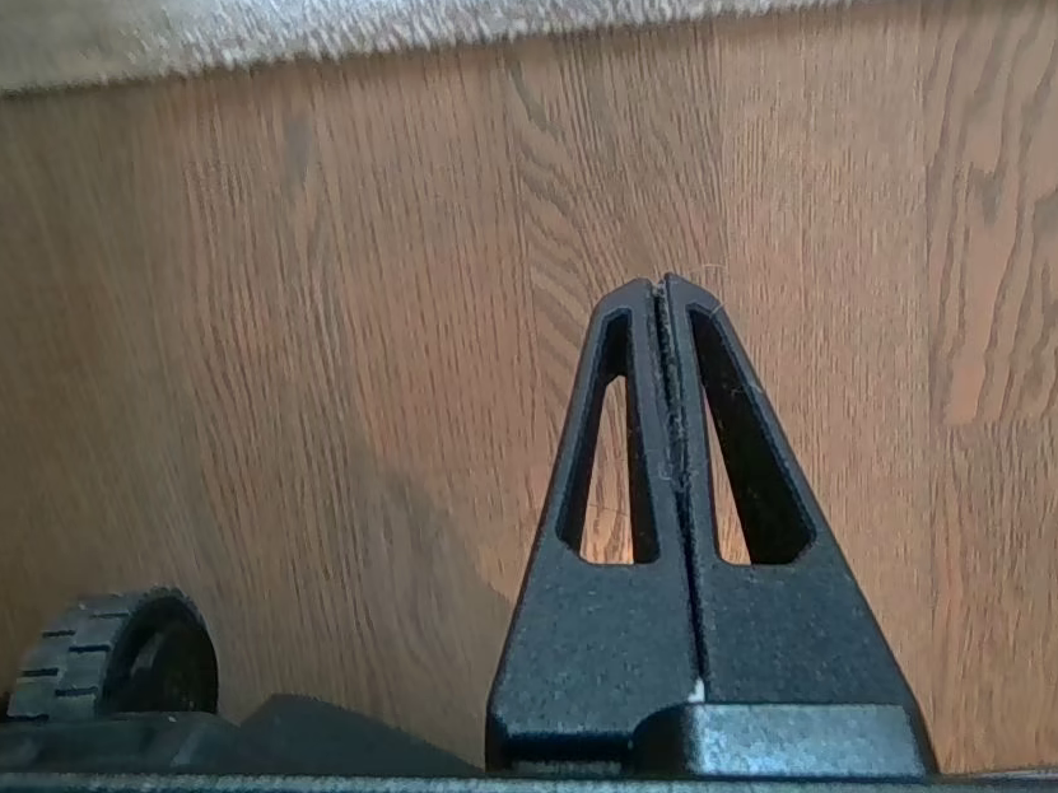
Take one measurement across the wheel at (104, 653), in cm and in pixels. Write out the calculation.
True size ≈ 11.1 cm
Edge pixels: (24, 658), (212, 648)
Apparent size = sqrt((212 - 24)^2 + (658 - 648)^2) = 188 px
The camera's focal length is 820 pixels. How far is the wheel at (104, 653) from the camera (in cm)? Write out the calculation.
Depth = focal length * true size / apparent size = 820 * 11.1 / 188 = 48.4 cm
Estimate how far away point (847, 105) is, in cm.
50.0
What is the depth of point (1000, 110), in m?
0.50
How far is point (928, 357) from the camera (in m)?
0.53
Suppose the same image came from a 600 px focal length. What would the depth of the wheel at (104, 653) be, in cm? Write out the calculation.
Depth = focal length * true size / apparent size = 600 * 11.1 / 188 = 35.4 cm
